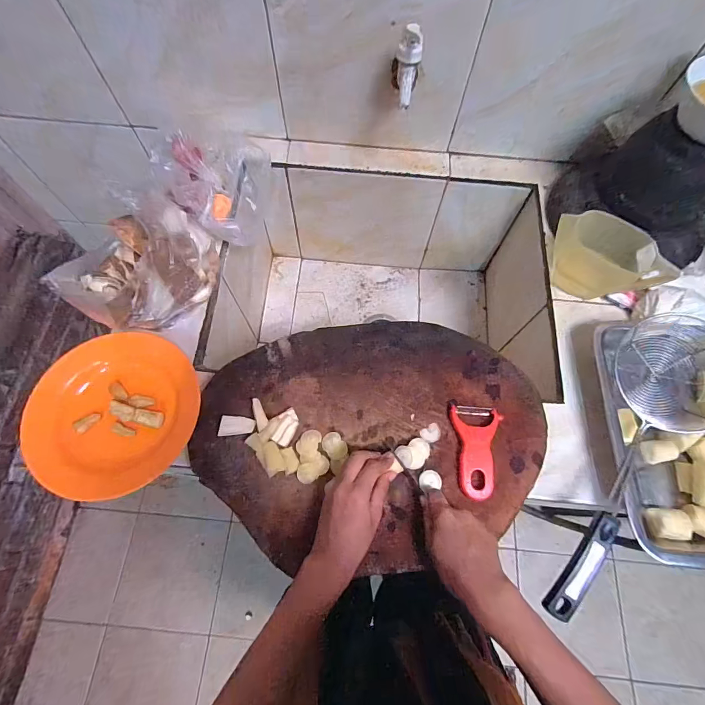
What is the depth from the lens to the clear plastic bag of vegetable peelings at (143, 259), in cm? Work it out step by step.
Edge pixels: (88, 318), (200, 226)
True size parallel to the image plane ≈ 19.0 cm
Size in pixels = √((200 − 88)² + (318 − 226)²) = 145 px
Focal length ≈ 370 px
Depth = focal length × true size ÷ size in pixels = 370 × 19.0 ÷ 145 = 48.5 cm
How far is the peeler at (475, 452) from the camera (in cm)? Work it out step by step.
Edge pixels: (481, 408), (471, 500)
True size parallel to the image plane ≈ 11.5 cm
Size in pixels = √((481 − 471)² + (500 − 408)²) = 93 px
Depth = focal length × true size ÷ size in pixels = 370 × 11.5 ÷ 93 = 45.8 cm
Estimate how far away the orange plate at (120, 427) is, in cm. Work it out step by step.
Edge pixels: (20, 418), (197, 416)
True size parallel to the image plane ≈ 22.6 cm
Size in pixels = √((197 − 20)² + (418 − 416)²) = 177 px
Depth = focal length × true size ÷ size in pixels = 370 × 22.6 ÷ 177 = 47.2 cm
